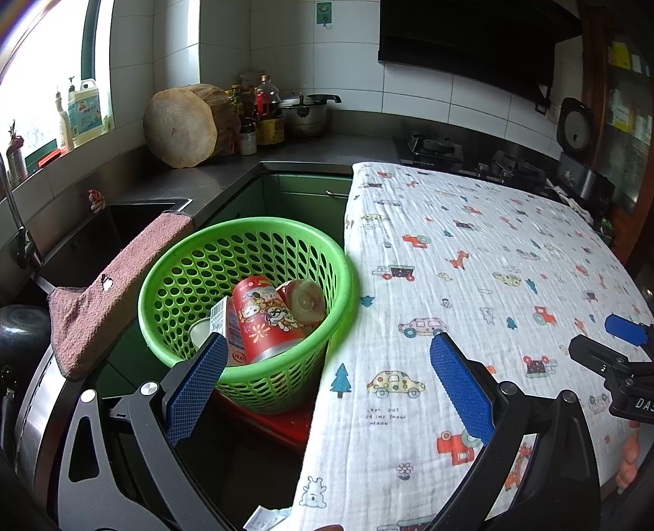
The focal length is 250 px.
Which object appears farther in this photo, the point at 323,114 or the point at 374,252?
the point at 323,114

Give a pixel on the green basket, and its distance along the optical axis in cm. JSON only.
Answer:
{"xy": [245, 261], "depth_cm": 41.2}

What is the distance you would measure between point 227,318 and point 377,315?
0.608 ft

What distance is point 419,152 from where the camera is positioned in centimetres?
82.8

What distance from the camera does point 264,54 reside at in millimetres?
879

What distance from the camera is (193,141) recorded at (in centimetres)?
65.6

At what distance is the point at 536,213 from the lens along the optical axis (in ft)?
1.612

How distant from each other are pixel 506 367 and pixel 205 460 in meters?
0.699

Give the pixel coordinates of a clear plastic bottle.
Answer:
[304, 300]

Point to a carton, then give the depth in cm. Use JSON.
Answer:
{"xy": [229, 331], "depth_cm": 28.5}

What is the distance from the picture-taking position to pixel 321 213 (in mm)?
813

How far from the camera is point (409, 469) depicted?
5.33 inches

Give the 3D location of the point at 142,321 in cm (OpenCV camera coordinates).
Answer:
(-20.5, 6.3, 21.5)

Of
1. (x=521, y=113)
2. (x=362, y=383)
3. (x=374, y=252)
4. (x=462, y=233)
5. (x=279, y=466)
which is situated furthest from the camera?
(x=521, y=113)

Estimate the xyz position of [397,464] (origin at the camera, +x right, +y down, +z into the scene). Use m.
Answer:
(0.051, 0.151, 0.140)

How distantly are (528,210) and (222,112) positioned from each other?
903mm

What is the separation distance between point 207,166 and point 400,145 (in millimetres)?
745

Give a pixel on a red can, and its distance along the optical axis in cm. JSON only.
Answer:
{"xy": [266, 319], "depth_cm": 26.9}

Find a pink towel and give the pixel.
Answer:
(110, 294)

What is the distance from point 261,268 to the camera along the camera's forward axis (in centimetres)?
42.5

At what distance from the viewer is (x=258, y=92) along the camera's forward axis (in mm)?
725

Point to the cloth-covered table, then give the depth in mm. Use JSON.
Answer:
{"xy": [490, 286], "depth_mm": 290}

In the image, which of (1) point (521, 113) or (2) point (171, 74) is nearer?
(2) point (171, 74)
